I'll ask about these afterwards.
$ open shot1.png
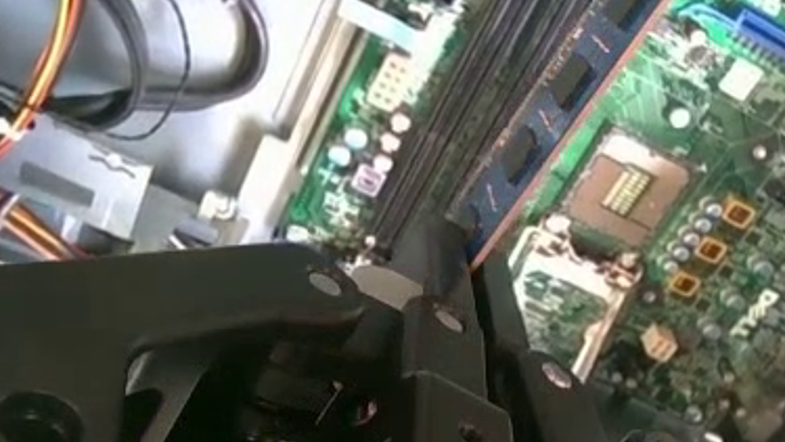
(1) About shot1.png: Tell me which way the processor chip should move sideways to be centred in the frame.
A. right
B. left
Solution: B
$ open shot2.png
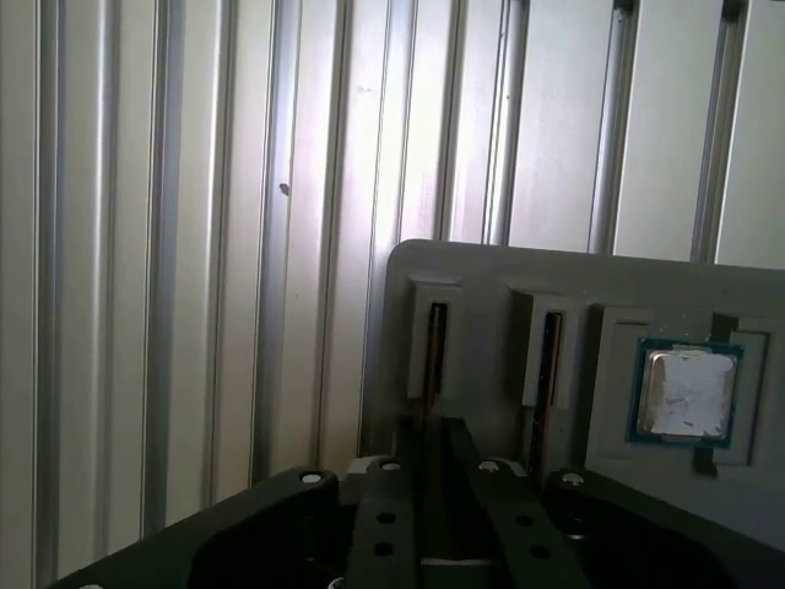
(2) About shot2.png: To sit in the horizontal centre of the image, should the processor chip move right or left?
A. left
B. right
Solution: A
